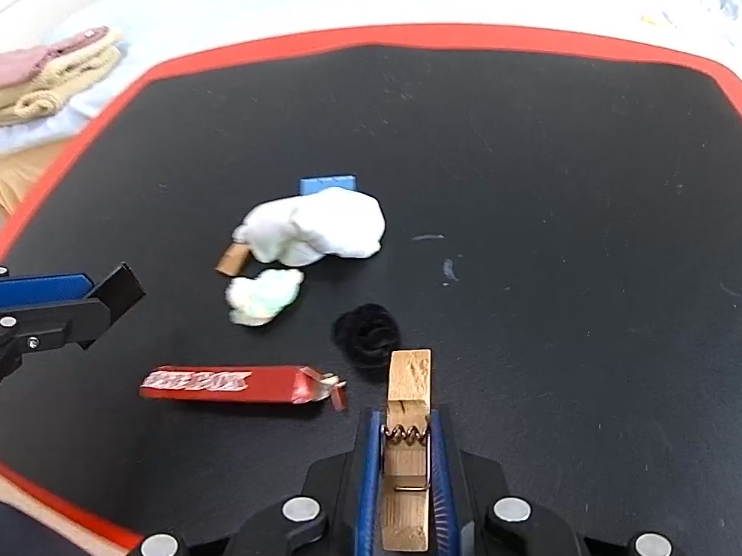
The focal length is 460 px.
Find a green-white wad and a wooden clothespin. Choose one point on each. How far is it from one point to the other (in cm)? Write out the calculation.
Green-white wad: pixel (263, 296), depth ≈ 21.5 cm
Wooden clothespin: pixel (406, 446), depth ≈ 11.9 cm
Gap in the image plane ≈ 8.0 cm
Depth gap = 21.5 − 11.9 = 9.6 cm
Total distance = √(gap in the image plane² + depth gap²) = √(8.0² + 9.6²) = 12.5 cm
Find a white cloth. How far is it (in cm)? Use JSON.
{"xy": [319, 229], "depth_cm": 20.9}
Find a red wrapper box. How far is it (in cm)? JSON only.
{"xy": [233, 384], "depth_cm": 18.7}
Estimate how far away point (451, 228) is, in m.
0.25
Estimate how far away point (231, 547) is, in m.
0.07
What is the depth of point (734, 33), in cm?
60.9
